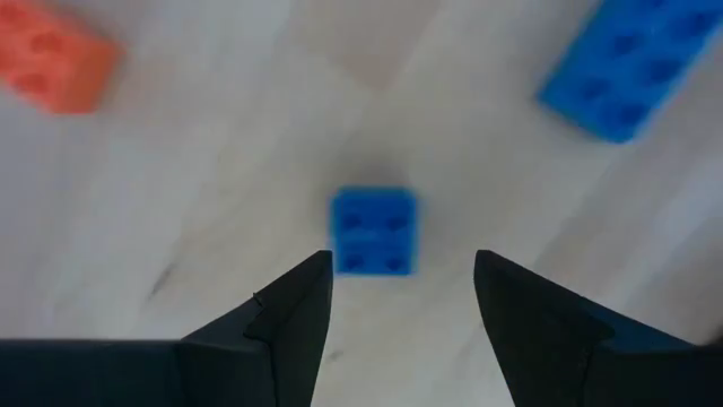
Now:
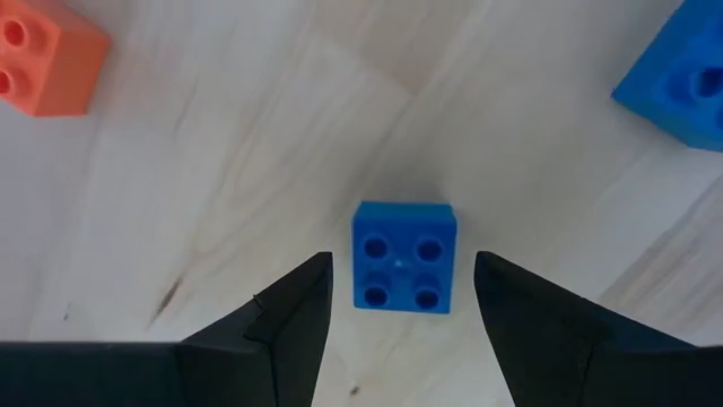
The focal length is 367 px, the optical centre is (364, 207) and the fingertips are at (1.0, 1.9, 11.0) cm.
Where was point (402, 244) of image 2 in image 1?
[374, 220]
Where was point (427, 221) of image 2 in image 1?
[394, 200]
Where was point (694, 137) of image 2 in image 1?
[601, 131]
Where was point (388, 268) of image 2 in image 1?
[360, 238]
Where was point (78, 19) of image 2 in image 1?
[94, 33]
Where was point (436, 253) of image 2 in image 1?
[402, 227]
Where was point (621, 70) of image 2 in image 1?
[540, 70]
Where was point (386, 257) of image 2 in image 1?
[359, 228]
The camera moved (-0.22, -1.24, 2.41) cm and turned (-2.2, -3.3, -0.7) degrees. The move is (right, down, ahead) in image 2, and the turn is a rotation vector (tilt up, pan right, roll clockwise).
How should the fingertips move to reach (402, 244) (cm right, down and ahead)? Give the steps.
In image 1: (374, 220)
Lens distortion: small
Without the rotation = (374, 220) rotated by (2.2, 3.3, 0.7) degrees = (395, 206)
Parallax in y = 206 - 244 = -38 px
Pixels from centre = 206 - 207 = -1 px
Depth = (focal length · move down - pixels from centre · move ahead) / parallax = (367 · (-1.24) - (-1) · 2.41) / (-38) = (-455.08 - (-2.41)) / (-38) = -452.67 / (-38) = 11.9 cm
Right of the camera = (x - centre x) · depth / focal length = (402 - 364) · 11.9 / 367 = 1.2 cm
Down from the camera = (y - centre y) · depth / focal length = (244 - 207) · 11.9 / 367 = 1.2 cm
Offset = (right, down, depth) - fingertips = (1.2, 1.2, 11.9) - (1.0, 1.9, 11.0) = (0.2, -0.7, 0.9) cm
Between the fingers? maybe
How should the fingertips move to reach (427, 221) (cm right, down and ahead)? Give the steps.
In image 1: (394, 200)
Lens distortion: small
Without the rotation = (394, 200) rotated by (2.2, 3.3, 0.7) degrees = (416, 186)
Parallax in y = 186 - 221 = -35 px
Pixels from centre = 186 - 207 = -21 px
Depth = (focal length · move down - pixels from centre · move ahead) / parallax = (367 · (-1.24) - (-21) · 2.41) / (-35) = (-455.08 - (-50.61)) / (-35) = -404.47 / (-35) = 11.6 cm
Right of the camera = (x - centre x) · depth / focal length = (427 - 364) · 11.6 / 367 = 2.0 cm
Down from the camera = (y - centre y) · depth / focal length = (221 - 207) · 11.6 / 367 = 0.4 cm
Offset = (right, down, depth) - fingertips = (2.0, 0.4, 11.6) - (1.0, 1.9, 11.0) = (1.0, -1.5, 0.6) cm
Between the fingers? maybe
